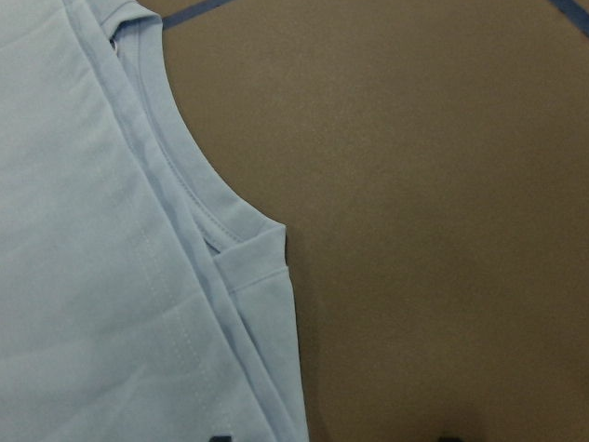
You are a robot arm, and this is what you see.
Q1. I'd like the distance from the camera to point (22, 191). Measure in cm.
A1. 21.9 centimeters

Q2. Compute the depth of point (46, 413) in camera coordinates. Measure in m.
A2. 0.170 meters

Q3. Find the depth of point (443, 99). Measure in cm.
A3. 20.5 centimeters

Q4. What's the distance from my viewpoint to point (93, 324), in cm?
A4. 18.3 centimeters

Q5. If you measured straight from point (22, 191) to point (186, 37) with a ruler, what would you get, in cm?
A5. 12.3 centimeters

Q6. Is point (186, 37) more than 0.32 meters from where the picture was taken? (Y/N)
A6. N

